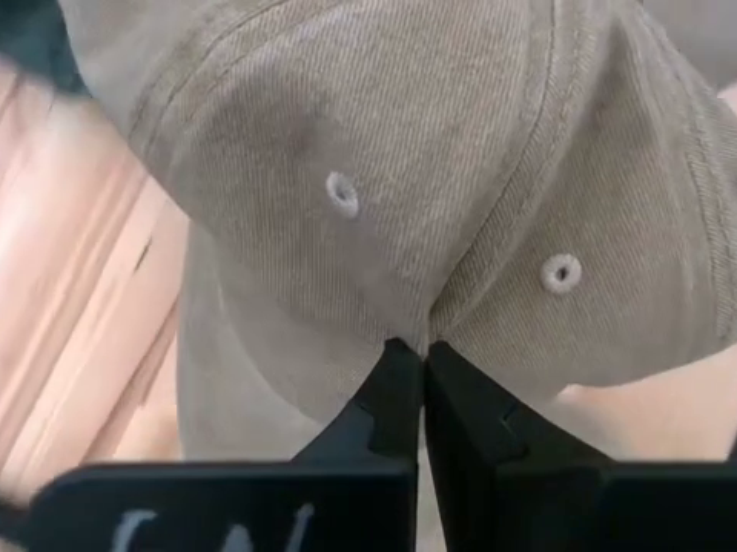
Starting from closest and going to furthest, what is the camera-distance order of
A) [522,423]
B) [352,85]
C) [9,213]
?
[522,423], [352,85], [9,213]

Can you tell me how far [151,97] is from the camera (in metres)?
0.108

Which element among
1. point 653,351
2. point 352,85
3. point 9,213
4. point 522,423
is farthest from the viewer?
point 9,213

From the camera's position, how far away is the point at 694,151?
0.345 ft

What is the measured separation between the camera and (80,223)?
37.9cm

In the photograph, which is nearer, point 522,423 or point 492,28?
point 522,423

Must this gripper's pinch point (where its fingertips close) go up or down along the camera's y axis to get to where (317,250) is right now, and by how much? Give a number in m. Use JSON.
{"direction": "up", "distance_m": 0.026}

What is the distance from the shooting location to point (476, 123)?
0.312 feet

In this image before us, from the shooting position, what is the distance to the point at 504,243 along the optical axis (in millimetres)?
103

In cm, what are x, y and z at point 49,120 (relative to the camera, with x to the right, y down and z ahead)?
(-24.1, -11.8, 37.8)

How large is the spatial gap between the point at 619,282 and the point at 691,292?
1.7cm

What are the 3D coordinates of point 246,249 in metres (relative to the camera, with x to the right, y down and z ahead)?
(-0.027, -0.006, 0.112)

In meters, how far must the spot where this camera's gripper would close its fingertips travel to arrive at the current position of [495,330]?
0.019

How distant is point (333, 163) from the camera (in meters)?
0.098

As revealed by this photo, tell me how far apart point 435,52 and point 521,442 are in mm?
72

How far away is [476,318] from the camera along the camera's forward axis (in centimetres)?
11.0

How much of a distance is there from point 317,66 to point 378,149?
0.019 m

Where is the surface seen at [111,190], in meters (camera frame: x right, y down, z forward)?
(-0.196, -0.065, 0.381)

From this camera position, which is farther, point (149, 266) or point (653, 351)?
point (149, 266)

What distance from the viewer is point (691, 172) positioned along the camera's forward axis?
10.5cm

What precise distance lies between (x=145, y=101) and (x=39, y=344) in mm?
345

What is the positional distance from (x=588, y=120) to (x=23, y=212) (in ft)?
1.342

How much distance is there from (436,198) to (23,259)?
0.389 metres

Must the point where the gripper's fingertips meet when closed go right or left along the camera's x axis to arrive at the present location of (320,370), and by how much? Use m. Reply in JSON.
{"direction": "left", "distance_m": 0.024}

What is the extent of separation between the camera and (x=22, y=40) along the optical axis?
361mm

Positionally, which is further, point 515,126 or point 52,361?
point 52,361

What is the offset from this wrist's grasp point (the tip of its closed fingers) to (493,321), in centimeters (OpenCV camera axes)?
(1.6, -1.0, 0.2)
